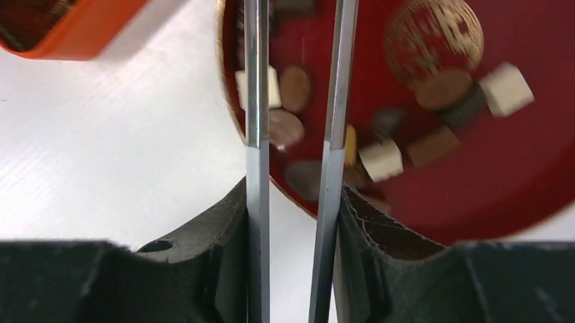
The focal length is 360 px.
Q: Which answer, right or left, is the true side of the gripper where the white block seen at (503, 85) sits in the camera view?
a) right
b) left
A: a
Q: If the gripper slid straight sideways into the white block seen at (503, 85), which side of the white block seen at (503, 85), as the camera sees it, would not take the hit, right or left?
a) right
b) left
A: a
